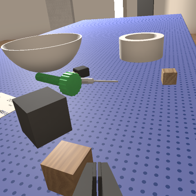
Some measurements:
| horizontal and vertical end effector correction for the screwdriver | 0.7 cm to the left, then 6.4 cm up |
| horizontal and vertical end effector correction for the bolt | 4.7 cm to the left, then 5.9 cm up |
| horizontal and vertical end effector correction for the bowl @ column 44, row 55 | 10.2 cm to the left, then 11.4 cm up |
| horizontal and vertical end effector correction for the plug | 2.8 cm to the left, then 8.4 cm up |
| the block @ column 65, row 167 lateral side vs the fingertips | Left |
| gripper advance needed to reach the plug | 26.1 cm |
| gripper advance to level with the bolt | 17.7 cm |
